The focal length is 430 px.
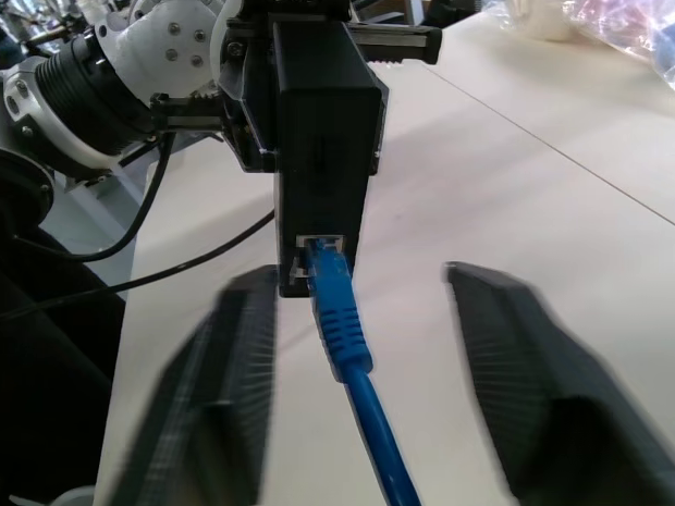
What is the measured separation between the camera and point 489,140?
0.397 metres

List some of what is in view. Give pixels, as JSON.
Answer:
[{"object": "blue Ethernet cable", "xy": [351, 366]}]

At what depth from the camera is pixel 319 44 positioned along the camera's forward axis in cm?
11.4

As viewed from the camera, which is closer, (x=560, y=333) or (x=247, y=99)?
(x=560, y=333)

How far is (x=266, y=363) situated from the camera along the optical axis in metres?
0.090

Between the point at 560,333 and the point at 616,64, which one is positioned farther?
the point at 616,64

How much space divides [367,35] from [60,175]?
19.2 cm

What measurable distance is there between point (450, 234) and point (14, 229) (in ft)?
0.920

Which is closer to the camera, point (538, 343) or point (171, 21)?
point (538, 343)

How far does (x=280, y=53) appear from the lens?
0.108 meters

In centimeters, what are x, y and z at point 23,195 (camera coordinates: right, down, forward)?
(-16.4, -3.0, 22.0)

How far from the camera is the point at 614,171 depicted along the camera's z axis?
316 millimetres

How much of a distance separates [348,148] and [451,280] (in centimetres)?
4.4

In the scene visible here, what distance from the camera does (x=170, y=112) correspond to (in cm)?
15.5

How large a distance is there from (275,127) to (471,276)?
61 mm

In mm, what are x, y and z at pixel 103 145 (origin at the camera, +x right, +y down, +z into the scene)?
(-123, -57, 224)

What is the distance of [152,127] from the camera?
22.6 centimetres

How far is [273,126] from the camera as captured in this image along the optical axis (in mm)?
111
